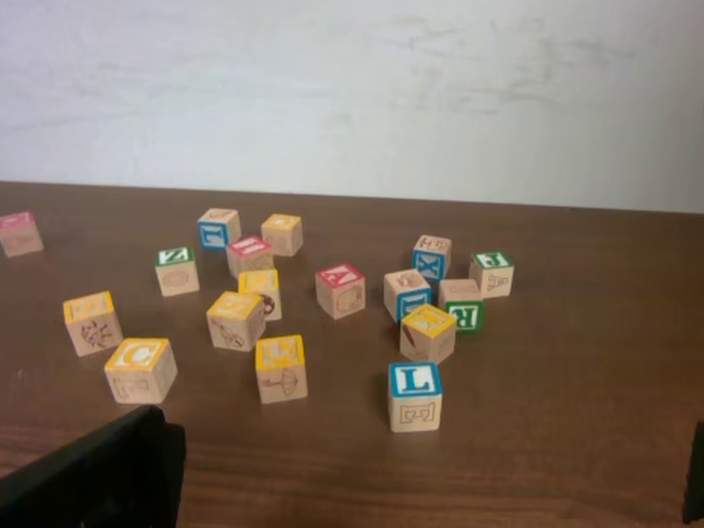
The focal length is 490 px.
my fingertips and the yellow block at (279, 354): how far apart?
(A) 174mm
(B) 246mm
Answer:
(B)
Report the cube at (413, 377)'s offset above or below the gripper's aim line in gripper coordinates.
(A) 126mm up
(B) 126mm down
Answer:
(B)
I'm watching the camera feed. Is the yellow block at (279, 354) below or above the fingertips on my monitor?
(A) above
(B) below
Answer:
(A)
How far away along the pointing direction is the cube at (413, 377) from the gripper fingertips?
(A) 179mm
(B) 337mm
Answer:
(A)
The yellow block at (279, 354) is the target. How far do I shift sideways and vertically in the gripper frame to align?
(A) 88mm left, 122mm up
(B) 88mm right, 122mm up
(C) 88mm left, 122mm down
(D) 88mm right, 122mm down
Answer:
(C)
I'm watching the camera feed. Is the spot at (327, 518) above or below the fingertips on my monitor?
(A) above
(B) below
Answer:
(B)
